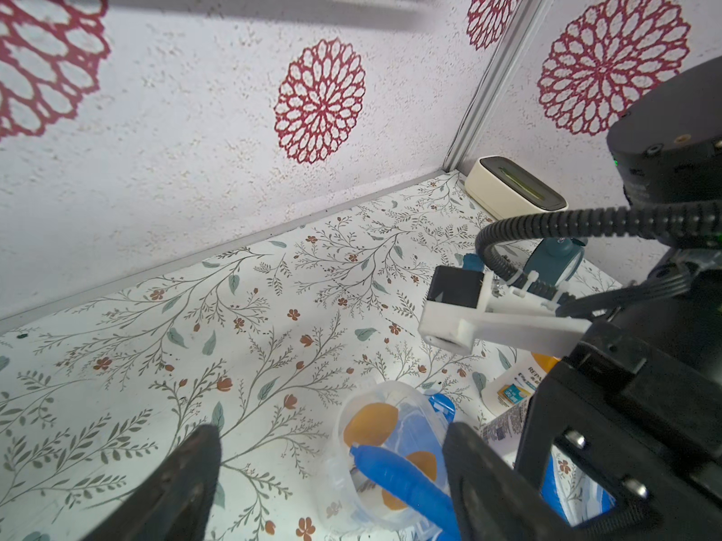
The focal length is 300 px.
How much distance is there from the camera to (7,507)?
21.9 centimetres

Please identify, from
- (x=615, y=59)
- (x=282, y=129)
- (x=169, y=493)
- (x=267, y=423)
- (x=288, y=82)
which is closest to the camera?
(x=169, y=493)

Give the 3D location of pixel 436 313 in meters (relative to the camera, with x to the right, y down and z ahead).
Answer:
(0.043, 0.023, 0.180)

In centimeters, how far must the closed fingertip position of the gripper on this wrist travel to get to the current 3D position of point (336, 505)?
22.0

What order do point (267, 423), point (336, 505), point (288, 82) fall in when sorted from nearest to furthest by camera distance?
point (336, 505), point (267, 423), point (288, 82)

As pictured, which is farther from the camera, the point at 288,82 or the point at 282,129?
the point at 282,129

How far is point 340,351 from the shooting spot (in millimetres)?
381

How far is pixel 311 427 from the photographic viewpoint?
1.038 ft

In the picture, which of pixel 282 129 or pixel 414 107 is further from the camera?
pixel 414 107

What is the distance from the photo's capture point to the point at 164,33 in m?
0.26

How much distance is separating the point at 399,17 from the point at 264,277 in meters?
0.41

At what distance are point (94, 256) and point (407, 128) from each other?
55.8 centimetres

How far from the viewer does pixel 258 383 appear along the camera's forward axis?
330 millimetres

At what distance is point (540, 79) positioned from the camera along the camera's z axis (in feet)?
2.19

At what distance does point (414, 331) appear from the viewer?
1.420 ft

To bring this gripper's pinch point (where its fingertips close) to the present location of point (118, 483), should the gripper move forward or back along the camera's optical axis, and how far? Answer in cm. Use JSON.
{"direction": "forward", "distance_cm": 15.1}

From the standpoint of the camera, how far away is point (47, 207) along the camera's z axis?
0.884ft

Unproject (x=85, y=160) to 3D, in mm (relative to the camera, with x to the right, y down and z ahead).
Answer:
(-263, -98, 269)

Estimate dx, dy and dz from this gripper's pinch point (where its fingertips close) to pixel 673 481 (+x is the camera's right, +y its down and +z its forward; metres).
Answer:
(0.111, 0.017, 0.015)

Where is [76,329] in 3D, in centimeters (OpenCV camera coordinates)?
(-31.6, 6.2, 31.4)

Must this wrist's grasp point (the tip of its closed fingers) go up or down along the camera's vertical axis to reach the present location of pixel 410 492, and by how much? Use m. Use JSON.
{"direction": "down", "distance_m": 0.064}

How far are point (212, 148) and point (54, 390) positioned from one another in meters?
0.29

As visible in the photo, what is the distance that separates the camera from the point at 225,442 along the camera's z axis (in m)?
0.29

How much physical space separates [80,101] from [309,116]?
0.853 feet

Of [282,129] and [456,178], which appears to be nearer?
[282,129]

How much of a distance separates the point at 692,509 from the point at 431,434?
0.13m

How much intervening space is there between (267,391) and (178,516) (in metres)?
0.27
